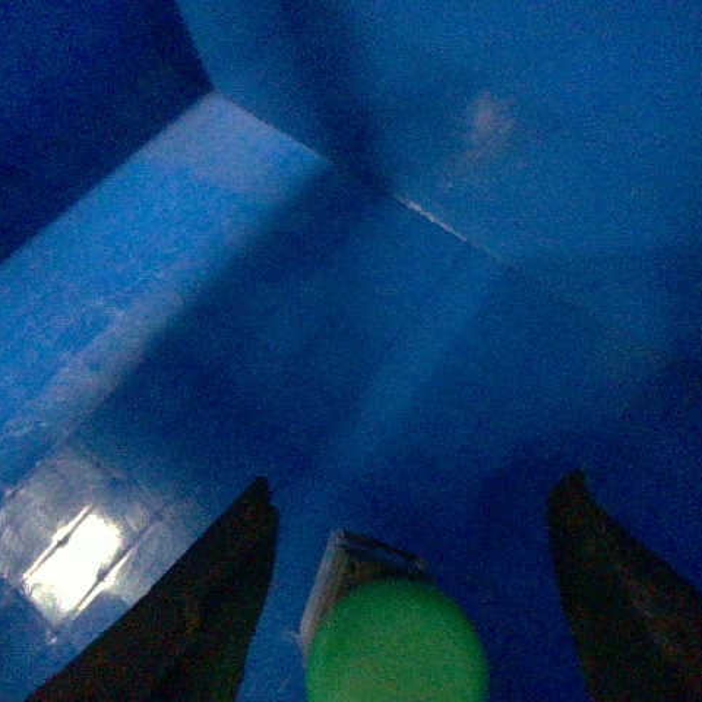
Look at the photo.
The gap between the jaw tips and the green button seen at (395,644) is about 2.4 centimeters.
